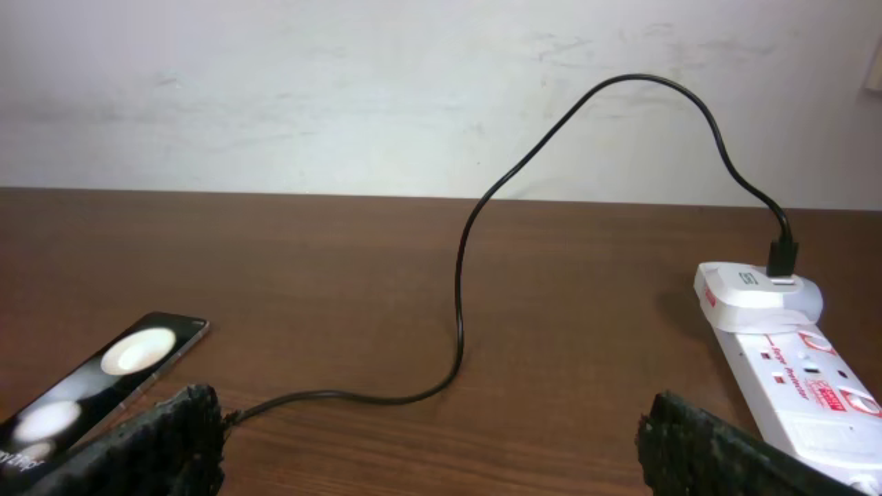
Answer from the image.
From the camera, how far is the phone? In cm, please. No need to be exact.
32

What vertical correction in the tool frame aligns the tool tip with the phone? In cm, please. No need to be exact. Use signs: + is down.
17

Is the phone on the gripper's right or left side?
left

